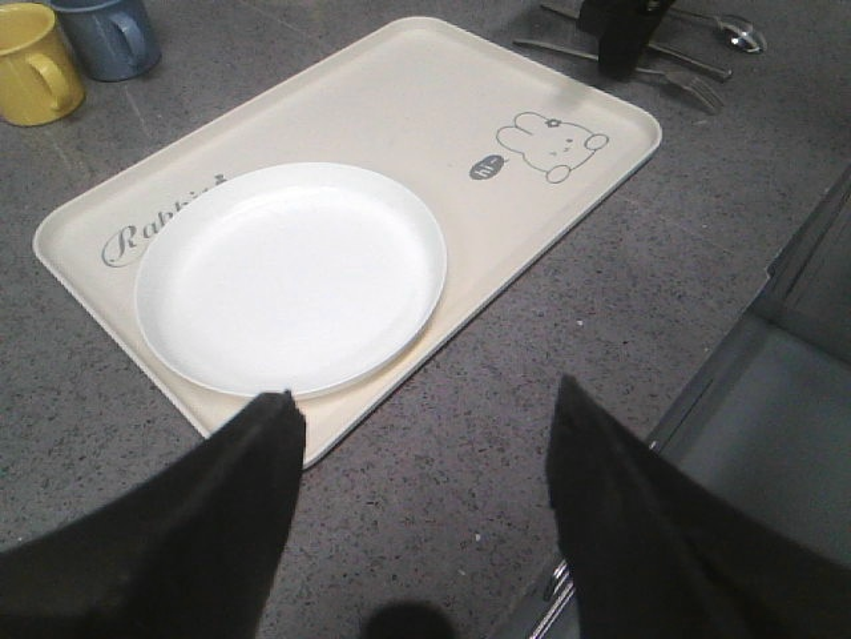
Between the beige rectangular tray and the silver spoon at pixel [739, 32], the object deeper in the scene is the silver spoon.
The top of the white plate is 20 mm above the table.
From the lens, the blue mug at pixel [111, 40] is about 528 mm away.
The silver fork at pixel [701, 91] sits 515 mm from the camera.
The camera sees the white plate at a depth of 402 mm.
